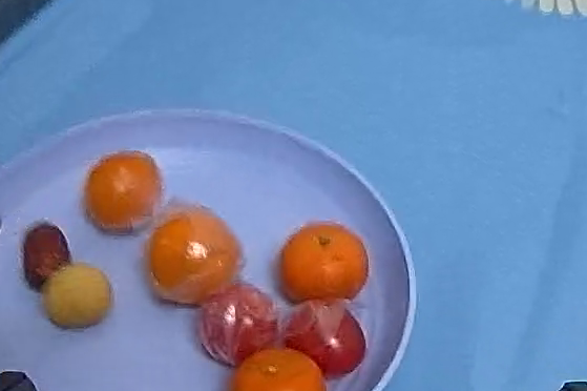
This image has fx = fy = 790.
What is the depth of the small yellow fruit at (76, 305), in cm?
32.3
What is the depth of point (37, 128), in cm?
40.9
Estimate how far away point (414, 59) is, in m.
0.479
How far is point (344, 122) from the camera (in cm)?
43.5
